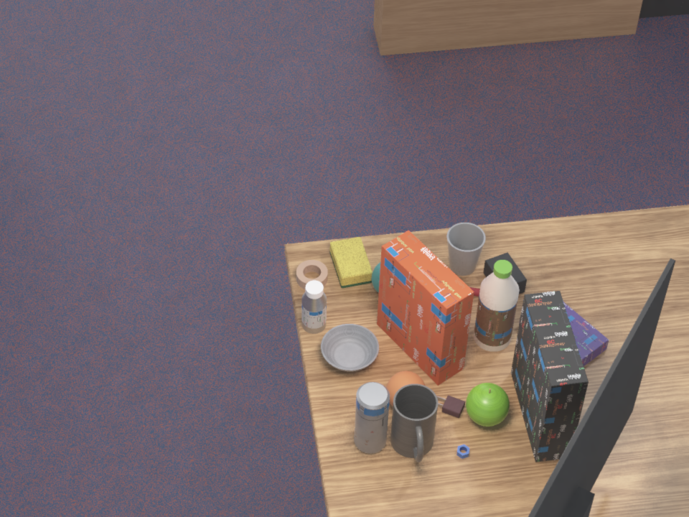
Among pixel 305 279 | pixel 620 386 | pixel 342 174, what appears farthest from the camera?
pixel 342 174

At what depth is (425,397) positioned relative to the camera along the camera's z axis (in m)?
2.527

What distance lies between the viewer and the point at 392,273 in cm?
258.0

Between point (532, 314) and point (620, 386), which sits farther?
point (532, 314)

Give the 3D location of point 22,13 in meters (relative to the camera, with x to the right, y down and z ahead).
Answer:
(-0.950, -0.724, 4.622)

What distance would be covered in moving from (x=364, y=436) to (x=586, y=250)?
604mm

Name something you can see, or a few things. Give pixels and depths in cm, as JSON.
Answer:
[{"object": "sponge", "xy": [351, 262], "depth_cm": 277.4}, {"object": "plug", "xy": [452, 406], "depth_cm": 259.7}]

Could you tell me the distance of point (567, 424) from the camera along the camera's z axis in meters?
2.474

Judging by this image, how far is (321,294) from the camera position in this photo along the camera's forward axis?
2644 millimetres

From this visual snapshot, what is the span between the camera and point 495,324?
8.638 feet

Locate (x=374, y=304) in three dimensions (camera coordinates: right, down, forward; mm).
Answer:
(52, 80, 2753)

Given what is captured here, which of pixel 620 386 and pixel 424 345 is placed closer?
pixel 620 386

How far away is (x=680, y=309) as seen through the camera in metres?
2.761

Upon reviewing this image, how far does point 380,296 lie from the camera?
8.729 ft

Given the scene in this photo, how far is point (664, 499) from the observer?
98.77 inches

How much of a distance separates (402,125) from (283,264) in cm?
60.3

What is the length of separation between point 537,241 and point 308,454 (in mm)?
1030

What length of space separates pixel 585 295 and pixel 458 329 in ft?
1.088
